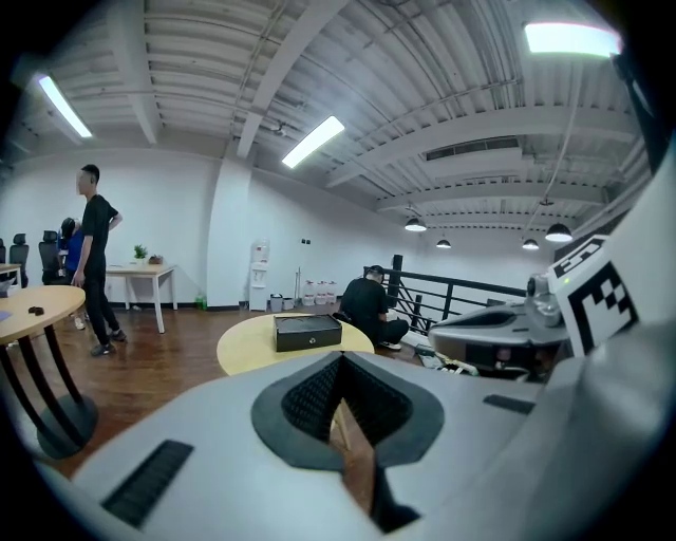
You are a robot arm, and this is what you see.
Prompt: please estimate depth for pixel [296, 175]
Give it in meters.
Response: It's about 3.00 meters away.

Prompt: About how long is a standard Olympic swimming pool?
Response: A standard Olympic swimming pool is 50 metres long.

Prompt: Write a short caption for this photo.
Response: Wide-angle robot view of a bright workspace

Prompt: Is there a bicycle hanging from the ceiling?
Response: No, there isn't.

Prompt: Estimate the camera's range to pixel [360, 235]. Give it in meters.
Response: The camera is 4.31 meters from pixel [360, 235].

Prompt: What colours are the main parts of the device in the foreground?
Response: The device in the foreground is mostly light grey with black parts.

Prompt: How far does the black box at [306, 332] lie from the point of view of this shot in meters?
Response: That's 0.53 meters.

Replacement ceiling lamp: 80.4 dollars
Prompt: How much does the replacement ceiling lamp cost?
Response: The replacement ceiling lamp costs 80.4 dollars.

